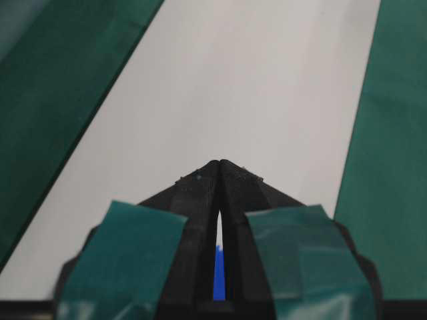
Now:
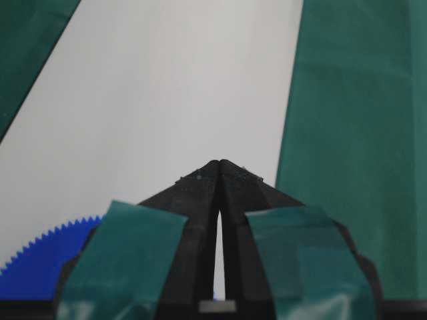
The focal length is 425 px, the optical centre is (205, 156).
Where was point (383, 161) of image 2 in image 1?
out of view
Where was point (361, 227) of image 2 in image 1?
[416, 266]
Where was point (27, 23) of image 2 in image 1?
[105, 31]
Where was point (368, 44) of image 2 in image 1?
out of view
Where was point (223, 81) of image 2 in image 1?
[289, 106]
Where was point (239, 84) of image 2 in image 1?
[304, 110]
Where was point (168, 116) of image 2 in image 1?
[233, 135]
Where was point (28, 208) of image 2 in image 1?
[97, 212]
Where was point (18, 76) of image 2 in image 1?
[94, 82]
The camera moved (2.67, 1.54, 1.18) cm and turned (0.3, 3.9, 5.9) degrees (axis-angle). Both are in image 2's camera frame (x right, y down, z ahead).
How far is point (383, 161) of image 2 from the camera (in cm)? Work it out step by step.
In image 1: out of view, so can't triangulate
Estimated depth ≈ 32.5 cm
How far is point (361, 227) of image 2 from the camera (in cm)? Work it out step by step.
In image 1: (416, 266)
Lens distortion: small
Corrected for the turn = (416, 266) rotated by (-0.3, -3.9, -5.9) degrees = (391, 245)
Disparity in x = 391 − 361 = 30 px
Pixels from centre = 391 − 205 = 186 px
Depth = (focal length × move right − pixels from centre × move ahead) / disparity = (425 × 2.67 − 186 × 1.18) / 30 = (1134.75 − 219.48) / 30 = 915.27 / 30 = 30.5 cm
